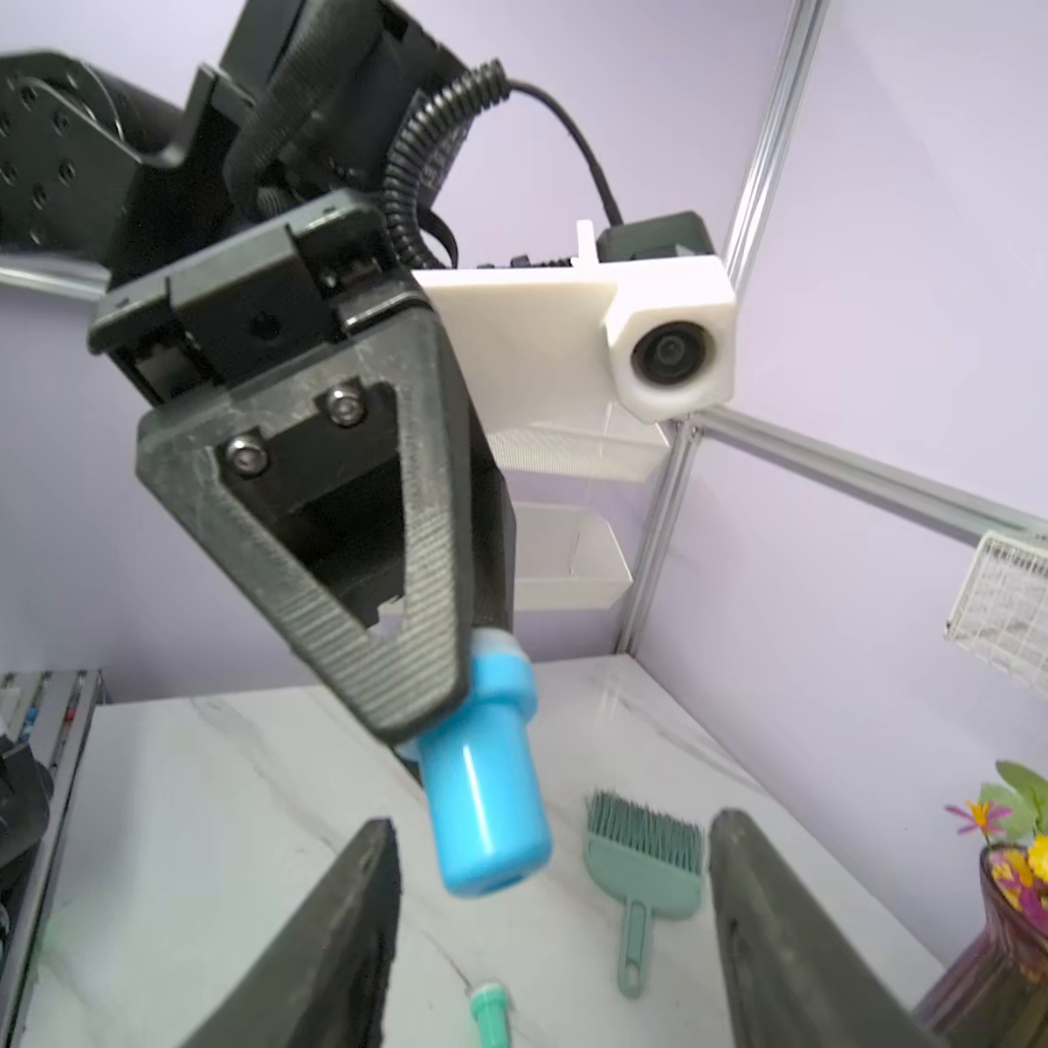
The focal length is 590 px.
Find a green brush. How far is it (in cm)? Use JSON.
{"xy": [638, 862], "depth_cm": 57.5}
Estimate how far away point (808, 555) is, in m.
0.732
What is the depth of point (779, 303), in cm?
79.1
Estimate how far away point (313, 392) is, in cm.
12.0
